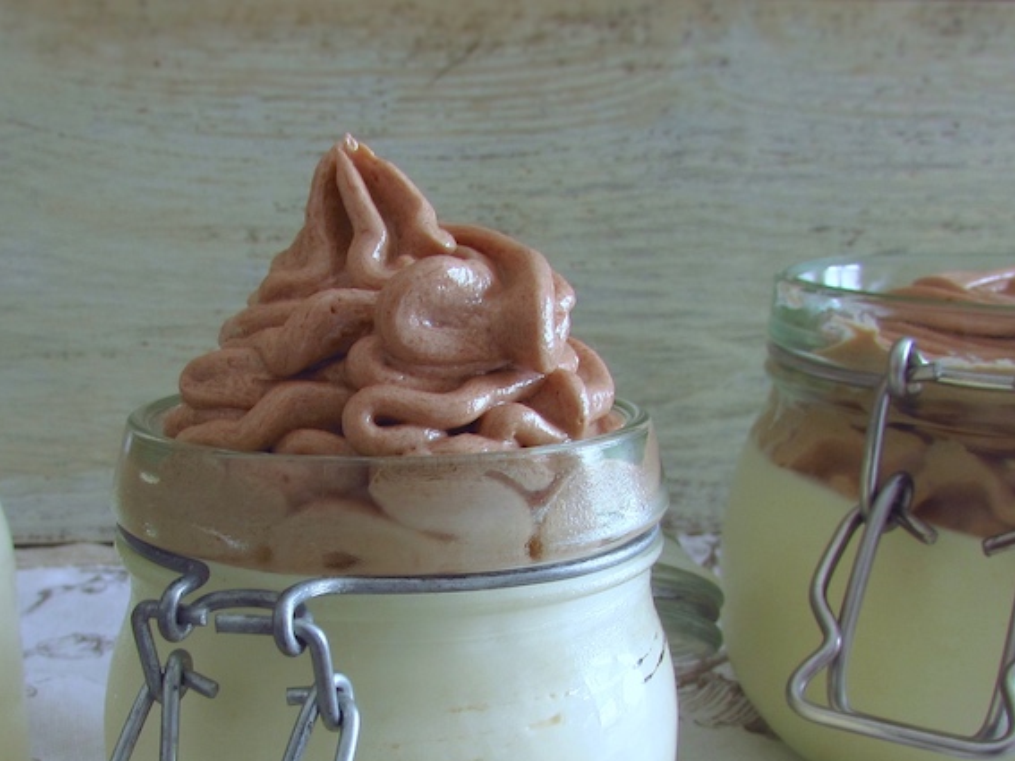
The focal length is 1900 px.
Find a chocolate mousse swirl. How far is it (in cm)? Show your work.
Location: (396, 337)
Endpoints: (185, 369), (589, 348)
Size in the image = sqrt((589 - 185)^2 + (369 - 348)^2) = 405 px
True size ≈ 5.8 cm
Depth = focal length * true size / size in the image = 1900 * 5.8 / 405 = 27.2 cm
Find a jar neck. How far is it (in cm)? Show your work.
Location: (434, 582)
Endpoints: (133, 572), (654, 561)
Size in the image = sqrt((654 - 133)^2 + (572 - 561)^2) = 521 px
True size ≈ 7.2 cm
Depth = focal length * true size / size in the image = 1900 * 7.2 / 521 = 26.3 cm
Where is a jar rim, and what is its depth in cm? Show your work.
Location: (387, 504)
Endpoints: (119, 504), (666, 498)
Size in the image = sqrt((666 - 119)^2 + (504 - 498)^2) = 547 px
True size ≈ 7.4 cm
Depth = focal length * true size / size in the image = 1900 * 7.4 / 547 = 25.7 cm
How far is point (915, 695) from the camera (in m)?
0.353
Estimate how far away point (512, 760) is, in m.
0.262
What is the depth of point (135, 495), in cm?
27.1
